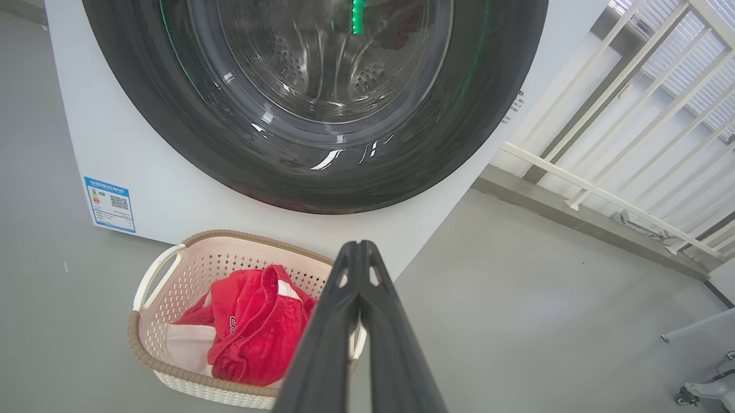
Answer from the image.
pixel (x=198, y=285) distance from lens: 45 cm
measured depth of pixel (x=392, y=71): 37 cm
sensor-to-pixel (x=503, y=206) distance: 145 cm
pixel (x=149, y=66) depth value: 30 cm
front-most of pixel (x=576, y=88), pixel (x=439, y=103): Pixel (x=439, y=103)
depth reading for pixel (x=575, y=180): 145 cm
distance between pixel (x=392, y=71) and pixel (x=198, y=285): 44 cm
